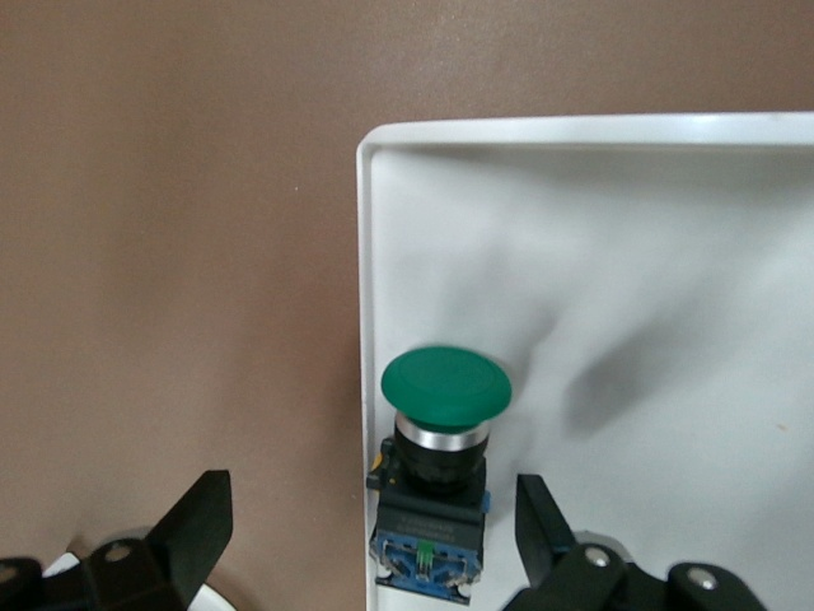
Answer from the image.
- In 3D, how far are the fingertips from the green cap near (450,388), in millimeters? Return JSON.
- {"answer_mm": 42}
